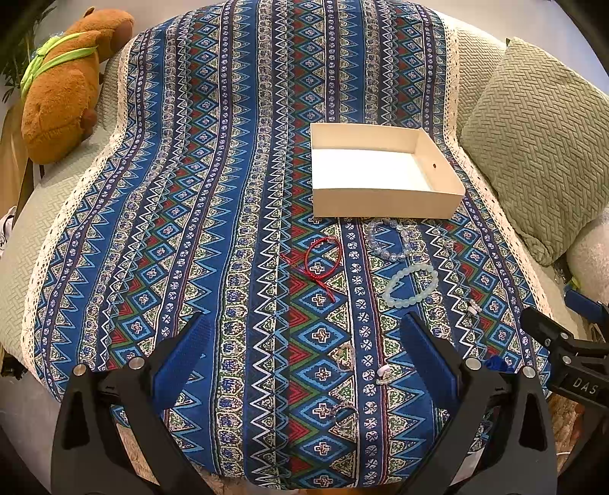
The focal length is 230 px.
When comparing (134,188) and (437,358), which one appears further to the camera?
(134,188)

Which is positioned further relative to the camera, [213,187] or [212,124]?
[212,124]

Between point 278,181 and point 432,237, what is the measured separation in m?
0.233

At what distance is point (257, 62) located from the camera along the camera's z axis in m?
0.340

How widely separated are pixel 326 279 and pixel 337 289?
1.6 cm

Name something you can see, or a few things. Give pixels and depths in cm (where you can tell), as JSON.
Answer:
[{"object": "pale green bead bracelet", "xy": [411, 279]}, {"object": "white box", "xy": [383, 197], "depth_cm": 26.3}, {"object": "red cord bracelet", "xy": [321, 257]}, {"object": "clear bead bracelet", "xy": [388, 240]}, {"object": "patterned cloth", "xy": [190, 190], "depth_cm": 34.7}]

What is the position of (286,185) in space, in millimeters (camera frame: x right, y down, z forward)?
(-25, -93, 337)

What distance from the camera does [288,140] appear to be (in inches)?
16.10

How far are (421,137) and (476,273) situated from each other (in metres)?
0.255

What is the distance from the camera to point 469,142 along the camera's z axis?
1.215 ft

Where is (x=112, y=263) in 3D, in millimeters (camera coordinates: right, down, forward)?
(-280, 22, 259)

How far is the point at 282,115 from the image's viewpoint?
0.402m

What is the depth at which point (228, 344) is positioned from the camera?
0.680 feet

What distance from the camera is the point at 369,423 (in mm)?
158

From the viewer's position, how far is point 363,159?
1.219 feet

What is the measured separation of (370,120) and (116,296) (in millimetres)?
527

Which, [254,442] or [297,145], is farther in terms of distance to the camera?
[297,145]

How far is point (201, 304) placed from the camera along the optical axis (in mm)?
233
